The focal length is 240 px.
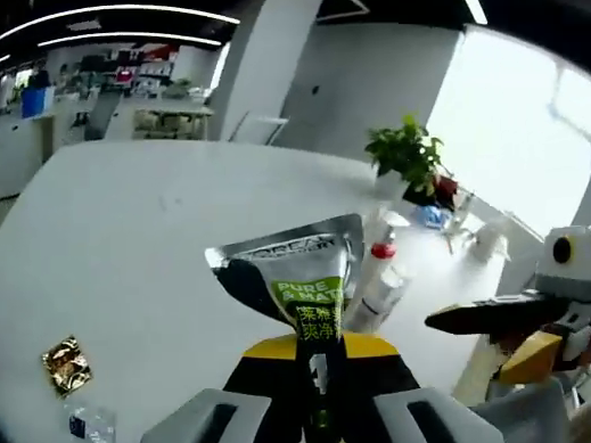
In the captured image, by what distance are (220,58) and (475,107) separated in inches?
189.74

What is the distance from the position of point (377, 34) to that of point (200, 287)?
10.719 feet

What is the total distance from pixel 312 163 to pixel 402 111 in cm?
176.3

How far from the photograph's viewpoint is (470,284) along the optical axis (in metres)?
0.53

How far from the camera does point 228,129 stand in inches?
99.98

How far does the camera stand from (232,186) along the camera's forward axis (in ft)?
2.11

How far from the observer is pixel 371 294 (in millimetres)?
248

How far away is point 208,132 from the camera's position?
2.71 meters

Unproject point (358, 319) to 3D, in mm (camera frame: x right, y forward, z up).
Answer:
(73, 260, -115)

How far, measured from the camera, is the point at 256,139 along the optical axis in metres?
1.33

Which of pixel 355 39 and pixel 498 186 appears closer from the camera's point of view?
pixel 498 186

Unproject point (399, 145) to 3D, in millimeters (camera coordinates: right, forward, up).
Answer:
(429, 909, 324)

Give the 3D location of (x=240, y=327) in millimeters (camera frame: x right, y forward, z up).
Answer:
(-70, 275, -131)

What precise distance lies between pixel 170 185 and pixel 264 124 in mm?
839

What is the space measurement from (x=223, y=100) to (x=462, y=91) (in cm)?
255.2

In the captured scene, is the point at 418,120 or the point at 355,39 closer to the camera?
the point at 418,120

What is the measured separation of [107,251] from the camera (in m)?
0.30

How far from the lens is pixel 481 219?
1741mm

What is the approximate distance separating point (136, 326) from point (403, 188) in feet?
3.46

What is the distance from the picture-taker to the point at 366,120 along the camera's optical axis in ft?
8.31

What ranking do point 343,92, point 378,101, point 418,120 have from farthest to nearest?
1. point 343,92
2. point 378,101
3. point 418,120

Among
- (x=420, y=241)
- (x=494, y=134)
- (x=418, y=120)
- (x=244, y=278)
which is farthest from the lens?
(x=418, y=120)

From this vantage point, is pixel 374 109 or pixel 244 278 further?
pixel 374 109
